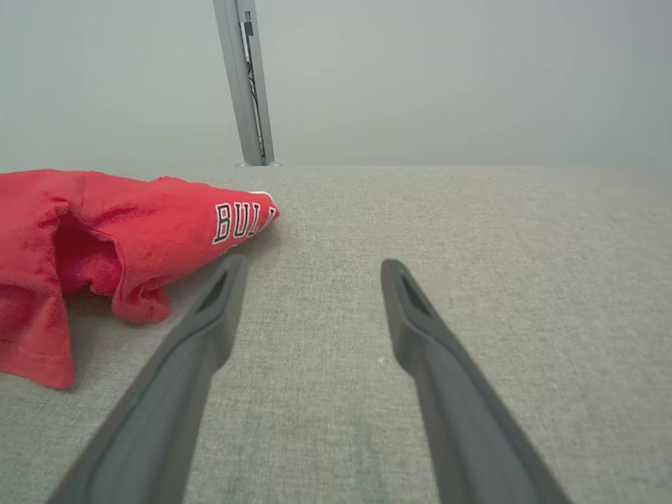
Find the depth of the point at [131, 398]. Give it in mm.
The camera is 61 millimeters from the point at [131, 398].
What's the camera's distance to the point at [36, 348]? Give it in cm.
Estimated at 16.6 centimeters.
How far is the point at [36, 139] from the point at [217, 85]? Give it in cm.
About 42.8 centimeters, straight-line.
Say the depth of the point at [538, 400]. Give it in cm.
It's about 16.5 centimeters away.
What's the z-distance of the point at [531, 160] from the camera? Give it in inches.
It's about 25.3 inches away.
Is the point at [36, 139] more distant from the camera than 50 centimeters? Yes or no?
yes
